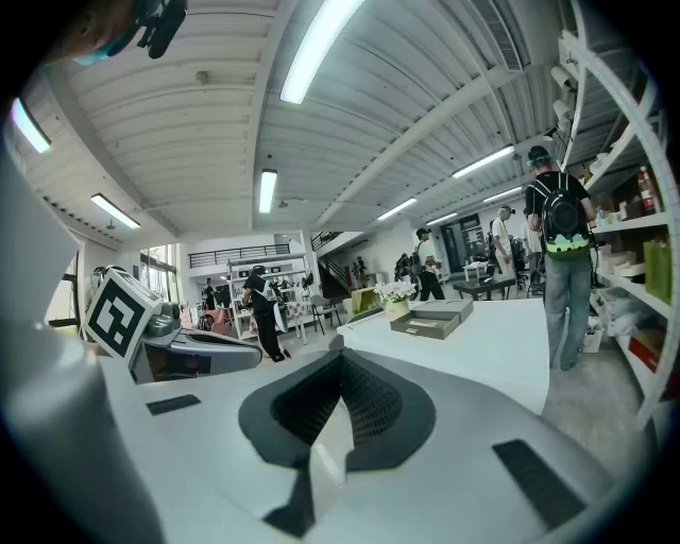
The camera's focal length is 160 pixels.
Need depth of the container seen at column 435, row 320 from the camera. [meters] Return JSON. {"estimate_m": 0.61}
Which one is more in the foreground, pixel column 226, row 367 or pixel column 373, row 299? Return JSON. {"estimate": "pixel column 226, row 367"}
In terms of distance from the camera, does pixel column 425, row 190 exceed pixel column 378, row 290? Return JSON. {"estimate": true}
Going by depth from the camera, is pixel column 213, row 142 the nearer one relative to pixel column 286, row 171? Return JSON. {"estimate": true}
distance camera pixel column 323, row 179
[meters] Return JSON. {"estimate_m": 2.73}
If you stretched a string from pixel column 213, row 142 straight to the container seen at column 435, row 320, how long would it be? [meters] Return JSON. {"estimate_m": 2.65}
Based on this photo, what's the distance between pixel column 286, row 171 and pixel column 378, row 290? [meters] Return JSON. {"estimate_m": 2.51}
